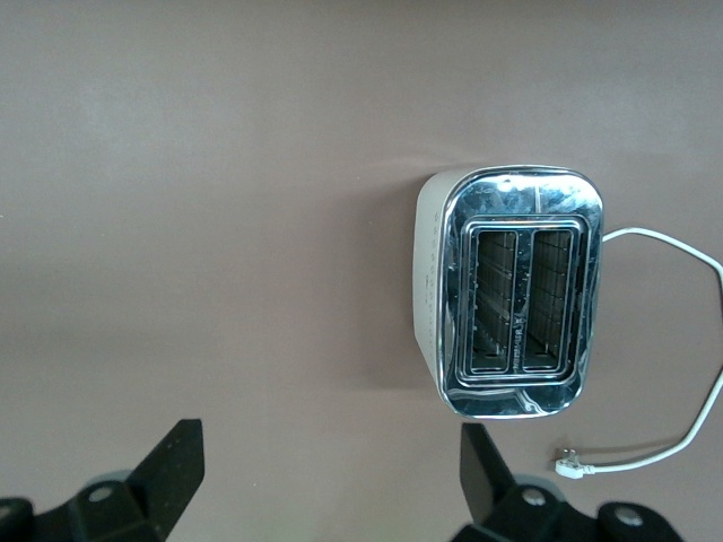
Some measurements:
1. What depth does the camera see the toaster located at (514,294) at in cm? Return JSON.
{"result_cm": 41.3}
2. For this image, is the camera closer to the point at (624,49) or not, when compared with the point at (655,469)? Return JSON.
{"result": true}
3. Relative to the camera, is the point at (522,430) farther off than the point at (182,203)? Return JSON.
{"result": true}
